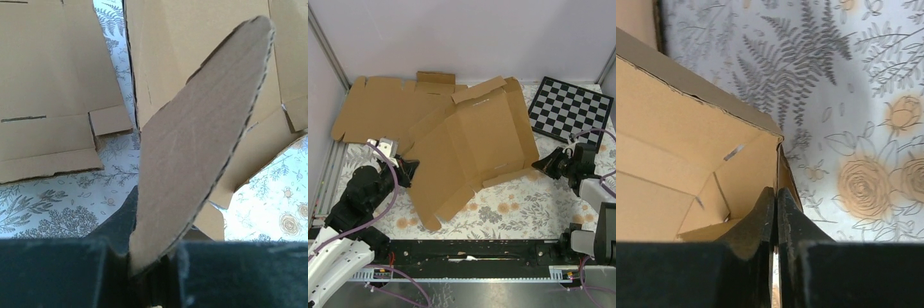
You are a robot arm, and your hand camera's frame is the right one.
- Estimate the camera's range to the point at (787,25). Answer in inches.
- 8.5 inches.
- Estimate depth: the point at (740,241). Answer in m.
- 0.076 meters.
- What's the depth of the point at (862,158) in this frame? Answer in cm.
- 18.1 centimeters.
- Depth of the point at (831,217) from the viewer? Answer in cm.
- 20.9 centimeters.
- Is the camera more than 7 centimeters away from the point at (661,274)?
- No.
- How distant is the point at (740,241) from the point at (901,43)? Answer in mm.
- 141 millimeters.
